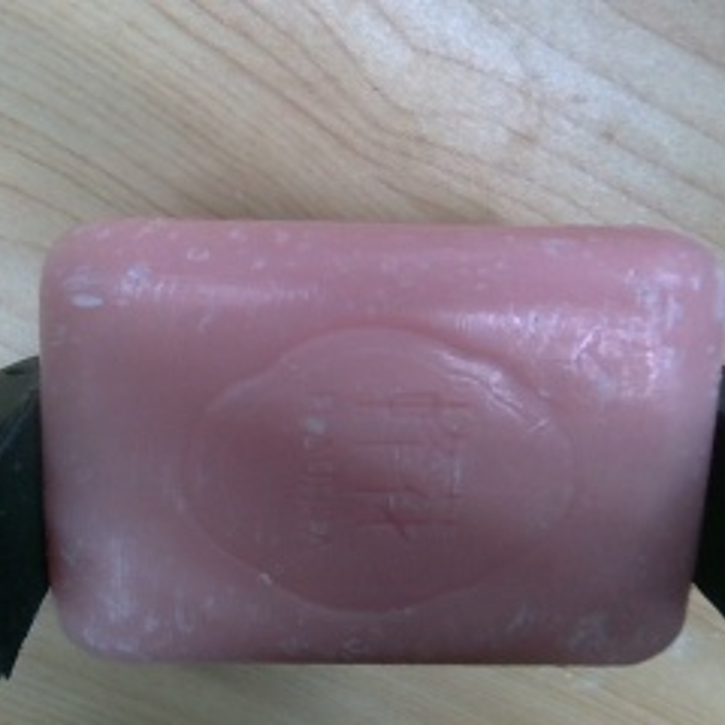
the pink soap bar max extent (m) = 0.07
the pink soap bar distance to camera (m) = 0.07
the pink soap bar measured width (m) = 0.05
